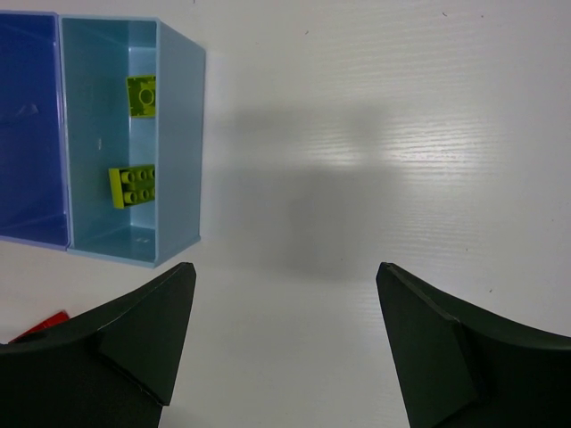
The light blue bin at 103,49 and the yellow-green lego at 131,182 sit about 4.1 inches from each other.
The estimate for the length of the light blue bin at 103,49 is 6.5 inches.
